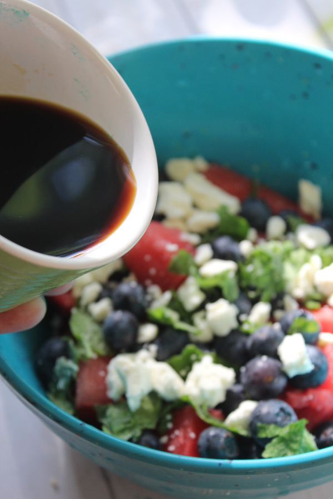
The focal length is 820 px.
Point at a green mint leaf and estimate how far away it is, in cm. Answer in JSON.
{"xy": [129, 419], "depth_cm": 26.5}
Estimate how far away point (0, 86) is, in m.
0.236
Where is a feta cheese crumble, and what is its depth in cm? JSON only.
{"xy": [208, 382], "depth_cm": 26.4}
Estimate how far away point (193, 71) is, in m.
0.321
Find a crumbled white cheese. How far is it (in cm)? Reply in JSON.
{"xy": [129, 377], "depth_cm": 26.5}
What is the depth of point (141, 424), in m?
0.264
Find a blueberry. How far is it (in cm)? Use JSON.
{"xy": [271, 417], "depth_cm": 25.3}
